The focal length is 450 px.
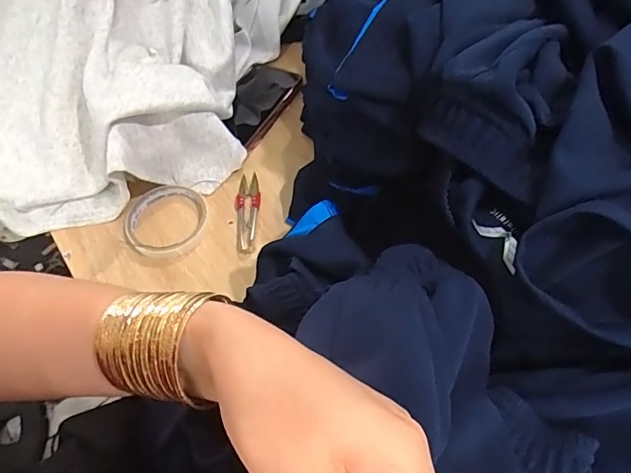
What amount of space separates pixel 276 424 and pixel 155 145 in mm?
398

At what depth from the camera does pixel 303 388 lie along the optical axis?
16.4cm

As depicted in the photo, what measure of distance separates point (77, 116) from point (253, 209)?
234 mm

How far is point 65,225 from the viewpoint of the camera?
1.631 ft

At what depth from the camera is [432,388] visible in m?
0.231

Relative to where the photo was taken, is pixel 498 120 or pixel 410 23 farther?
pixel 410 23

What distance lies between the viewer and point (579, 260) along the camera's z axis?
0.898 feet

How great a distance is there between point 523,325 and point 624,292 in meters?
0.060

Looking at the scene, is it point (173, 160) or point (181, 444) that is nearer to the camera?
point (181, 444)

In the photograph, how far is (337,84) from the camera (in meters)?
0.389

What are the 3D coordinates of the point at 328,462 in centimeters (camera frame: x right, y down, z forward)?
(0.5, 7.8, 15.6)

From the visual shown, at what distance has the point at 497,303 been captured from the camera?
11.76 inches

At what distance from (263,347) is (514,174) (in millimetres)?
213

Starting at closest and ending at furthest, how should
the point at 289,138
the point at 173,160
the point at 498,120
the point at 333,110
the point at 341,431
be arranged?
1. the point at 341,431
2. the point at 498,120
3. the point at 333,110
4. the point at 173,160
5. the point at 289,138

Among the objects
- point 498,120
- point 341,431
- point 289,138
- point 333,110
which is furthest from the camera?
point 289,138

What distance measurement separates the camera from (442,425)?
0.747 ft

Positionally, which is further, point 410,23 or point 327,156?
point 327,156

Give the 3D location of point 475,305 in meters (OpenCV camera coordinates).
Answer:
(0.092, 0.040, 0.261)

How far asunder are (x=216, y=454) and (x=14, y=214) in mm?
396

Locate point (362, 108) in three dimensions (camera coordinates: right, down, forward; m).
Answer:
(0.040, -0.109, 0.385)

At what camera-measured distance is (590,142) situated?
0.925 ft

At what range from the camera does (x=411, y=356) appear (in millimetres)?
233

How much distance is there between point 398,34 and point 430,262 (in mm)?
195
